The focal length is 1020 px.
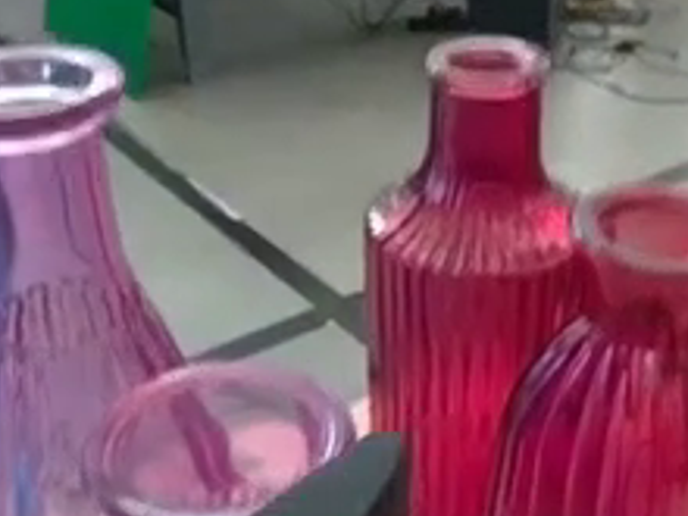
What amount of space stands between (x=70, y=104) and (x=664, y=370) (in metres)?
0.123

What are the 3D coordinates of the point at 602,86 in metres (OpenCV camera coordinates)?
(0.878, -0.583, 3.372)

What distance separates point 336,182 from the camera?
275.3 centimetres

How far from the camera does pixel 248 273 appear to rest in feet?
7.738

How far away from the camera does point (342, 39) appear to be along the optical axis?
3.774 metres

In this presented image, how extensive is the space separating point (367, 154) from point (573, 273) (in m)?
2.695

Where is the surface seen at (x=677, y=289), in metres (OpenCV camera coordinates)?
(0.066, 0.006, 0.193)

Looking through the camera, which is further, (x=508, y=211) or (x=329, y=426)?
(x=508, y=211)

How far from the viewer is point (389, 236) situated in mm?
249

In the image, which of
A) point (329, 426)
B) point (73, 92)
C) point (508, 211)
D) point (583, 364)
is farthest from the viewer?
point (508, 211)

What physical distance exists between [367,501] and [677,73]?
362.4 centimetres

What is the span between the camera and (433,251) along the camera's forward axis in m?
0.240

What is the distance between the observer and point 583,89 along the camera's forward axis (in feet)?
10.966

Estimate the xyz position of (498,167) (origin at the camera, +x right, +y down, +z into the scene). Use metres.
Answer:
(0.037, -0.021, 0.235)

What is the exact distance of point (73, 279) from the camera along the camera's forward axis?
185mm

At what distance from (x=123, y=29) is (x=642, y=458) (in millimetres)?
3287

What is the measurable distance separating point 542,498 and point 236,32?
373.9 cm

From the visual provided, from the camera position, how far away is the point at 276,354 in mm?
2072

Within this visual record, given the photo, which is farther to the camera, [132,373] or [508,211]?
[508,211]

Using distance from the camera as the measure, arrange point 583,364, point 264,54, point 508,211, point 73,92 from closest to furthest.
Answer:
1. point 73,92
2. point 583,364
3. point 508,211
4. point 264,54

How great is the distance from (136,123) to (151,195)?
483 mm

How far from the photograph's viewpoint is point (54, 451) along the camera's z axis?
192mm
